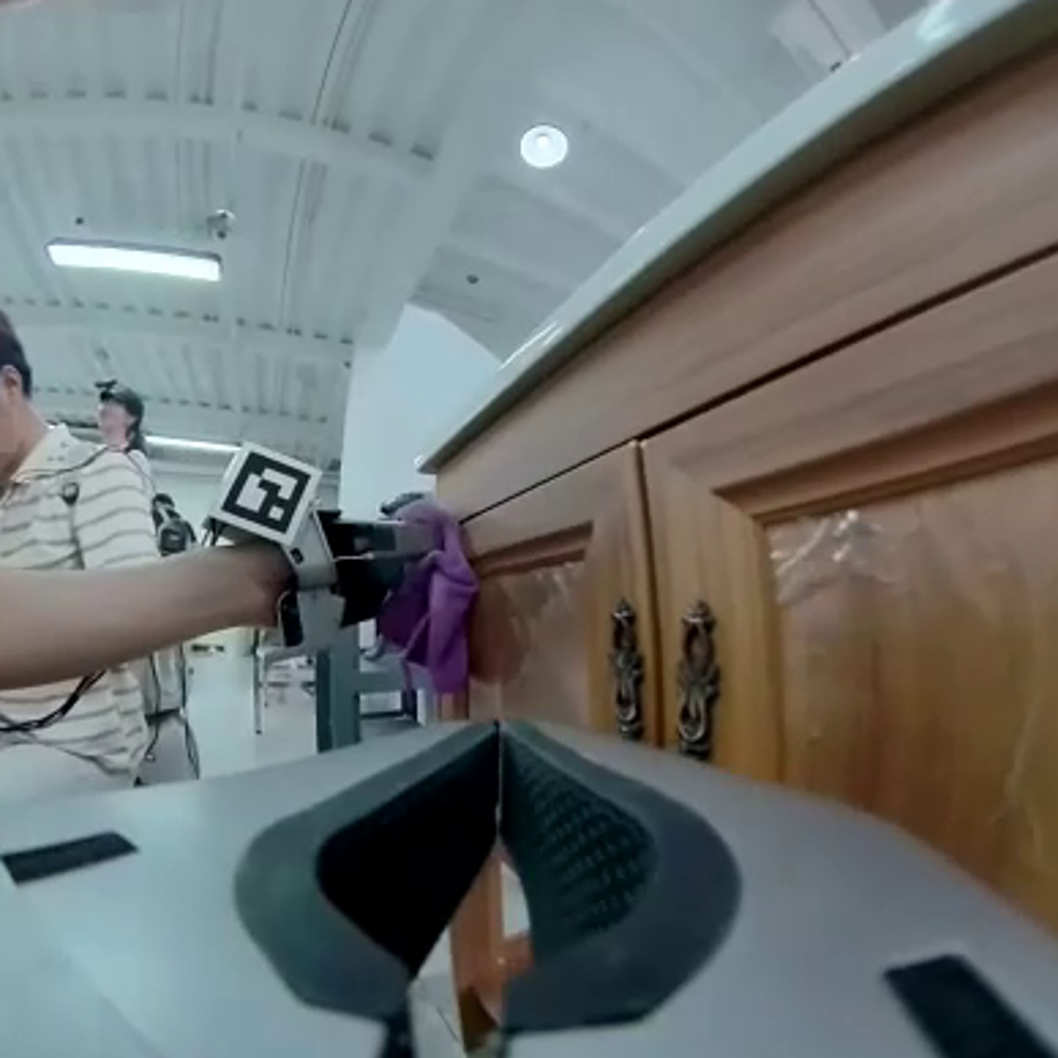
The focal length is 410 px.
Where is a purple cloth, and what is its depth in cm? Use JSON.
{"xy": [426, 612], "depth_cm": 37.0}
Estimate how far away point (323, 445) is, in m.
5.113
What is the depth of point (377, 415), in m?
3.308
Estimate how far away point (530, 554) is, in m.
0.285
